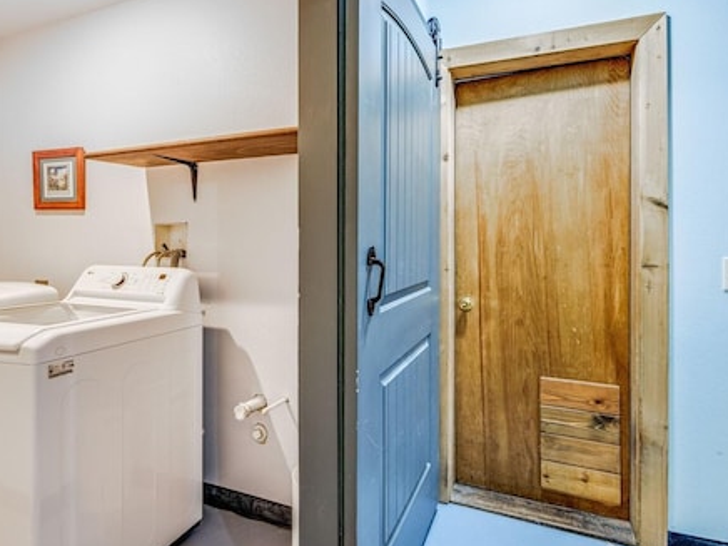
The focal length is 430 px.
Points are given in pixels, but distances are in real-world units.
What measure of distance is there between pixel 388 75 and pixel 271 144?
0.58 m

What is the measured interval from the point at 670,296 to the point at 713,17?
1.03 metres

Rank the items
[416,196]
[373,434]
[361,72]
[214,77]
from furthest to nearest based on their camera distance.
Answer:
[214,77] > [416,196] > [373,434] > [361,72]

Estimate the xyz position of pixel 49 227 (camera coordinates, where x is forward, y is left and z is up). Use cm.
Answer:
(224, 165, 24)

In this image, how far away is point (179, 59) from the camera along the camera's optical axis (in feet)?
6.14

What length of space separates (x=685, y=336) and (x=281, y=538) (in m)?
1.73

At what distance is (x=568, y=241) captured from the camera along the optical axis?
1827mm

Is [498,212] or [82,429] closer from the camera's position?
[82,429]

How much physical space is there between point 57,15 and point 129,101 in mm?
639

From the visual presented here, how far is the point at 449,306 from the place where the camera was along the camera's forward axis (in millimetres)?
1964

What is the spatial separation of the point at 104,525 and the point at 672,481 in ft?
6.52

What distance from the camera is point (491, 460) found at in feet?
6.68

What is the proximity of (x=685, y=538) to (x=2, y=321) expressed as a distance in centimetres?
259

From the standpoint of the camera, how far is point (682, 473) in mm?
1663

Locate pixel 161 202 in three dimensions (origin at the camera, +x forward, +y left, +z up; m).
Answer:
(1.97, 0.94, 0.33)

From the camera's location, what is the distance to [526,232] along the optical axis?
1.88 meters

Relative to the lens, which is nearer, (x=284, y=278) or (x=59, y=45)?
(x=284, y=278)

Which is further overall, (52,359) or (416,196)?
(416,196)

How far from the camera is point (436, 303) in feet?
6.19

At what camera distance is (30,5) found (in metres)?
1.97

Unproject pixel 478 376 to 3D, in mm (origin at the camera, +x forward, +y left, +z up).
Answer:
(2025, -528, -467)

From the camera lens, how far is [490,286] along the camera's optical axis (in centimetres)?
197

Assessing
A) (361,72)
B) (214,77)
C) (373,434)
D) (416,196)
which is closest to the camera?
(361,72)
